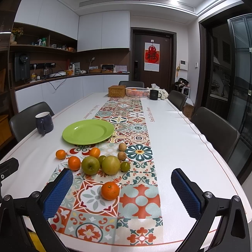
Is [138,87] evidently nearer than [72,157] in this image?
No

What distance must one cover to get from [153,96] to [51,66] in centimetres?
176.5

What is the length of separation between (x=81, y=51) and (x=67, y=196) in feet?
8.024

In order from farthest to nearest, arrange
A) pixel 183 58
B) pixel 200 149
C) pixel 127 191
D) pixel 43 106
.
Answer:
1. pixel 183 58
2. pixel 43 106
3. pixel 200 149
4. pixel 127 191

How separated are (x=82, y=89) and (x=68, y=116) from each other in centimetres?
165.1

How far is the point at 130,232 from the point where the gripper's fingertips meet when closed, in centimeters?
15.5

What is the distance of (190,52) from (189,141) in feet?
7.849

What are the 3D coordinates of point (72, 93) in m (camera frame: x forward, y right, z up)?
(1.761, -0.866, 0.543)

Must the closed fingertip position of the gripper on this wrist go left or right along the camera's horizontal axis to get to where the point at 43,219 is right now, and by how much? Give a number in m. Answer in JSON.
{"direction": "left", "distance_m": 0.041}

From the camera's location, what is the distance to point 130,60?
218.1 cm

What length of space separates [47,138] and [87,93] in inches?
77.22

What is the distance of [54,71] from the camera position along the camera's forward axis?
1.733 meters

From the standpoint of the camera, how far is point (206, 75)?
1597 mm

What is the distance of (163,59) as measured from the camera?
227.2cm

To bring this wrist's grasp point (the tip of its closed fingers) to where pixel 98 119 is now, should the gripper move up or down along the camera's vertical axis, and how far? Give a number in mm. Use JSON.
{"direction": "up", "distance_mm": 77}

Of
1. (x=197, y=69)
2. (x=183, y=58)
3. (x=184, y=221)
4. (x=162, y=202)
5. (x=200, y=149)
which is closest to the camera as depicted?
(x=184, y=221)

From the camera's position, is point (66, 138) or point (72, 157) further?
point (66, 138)

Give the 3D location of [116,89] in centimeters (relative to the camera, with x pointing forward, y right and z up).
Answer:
(113.4, -9.2, 36.1)

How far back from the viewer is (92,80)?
2116mm

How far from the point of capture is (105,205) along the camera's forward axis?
21.1cm

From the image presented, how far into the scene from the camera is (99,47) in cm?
183.2

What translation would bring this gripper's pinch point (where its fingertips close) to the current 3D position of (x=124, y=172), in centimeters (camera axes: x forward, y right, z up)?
(17.9, 0.1, -8.1)

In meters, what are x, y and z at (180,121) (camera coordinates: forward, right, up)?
(0.667, 0.331, 0.032)

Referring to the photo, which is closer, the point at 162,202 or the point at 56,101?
the point at 162,202

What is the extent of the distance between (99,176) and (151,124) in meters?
0.391

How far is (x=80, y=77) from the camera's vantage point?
197.2cm

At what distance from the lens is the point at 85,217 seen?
6.99 inches
